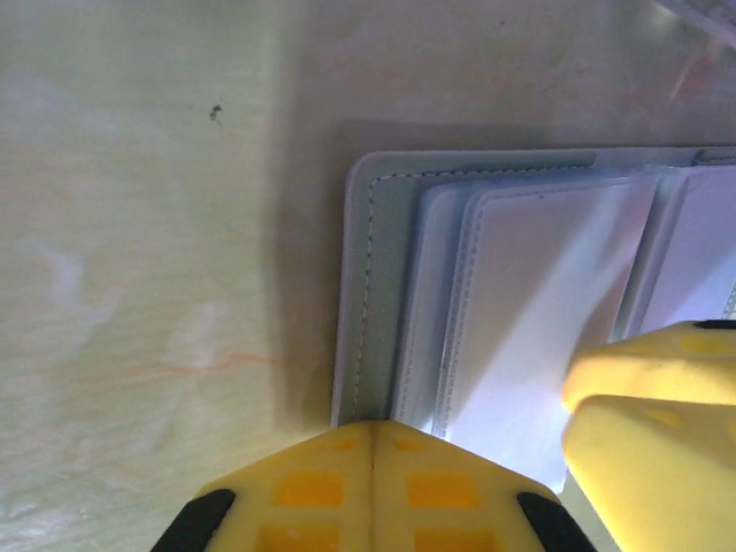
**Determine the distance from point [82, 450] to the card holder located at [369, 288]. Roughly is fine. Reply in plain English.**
The vector from point [82, 450] to the card holder located at [369, 288] has a length of 51 millimeters.

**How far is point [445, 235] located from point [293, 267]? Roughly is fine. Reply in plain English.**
Measured point to point, point [445, 235] and point [293, 267] are 27 millimeters apart.

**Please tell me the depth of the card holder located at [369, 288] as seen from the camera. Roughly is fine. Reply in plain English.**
The picture puts the card holder located at [369, 288] at a depth of 80 millimeters.

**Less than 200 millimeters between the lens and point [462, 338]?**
Yep.

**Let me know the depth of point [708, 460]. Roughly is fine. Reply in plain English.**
Point [708, 460] has a depth from the camera of 67 millimeters.

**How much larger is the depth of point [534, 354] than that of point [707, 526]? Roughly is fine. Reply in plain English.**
Behind point [707, 526], at a greater camera distance, sits point [534, 354], by 37 millimeters.

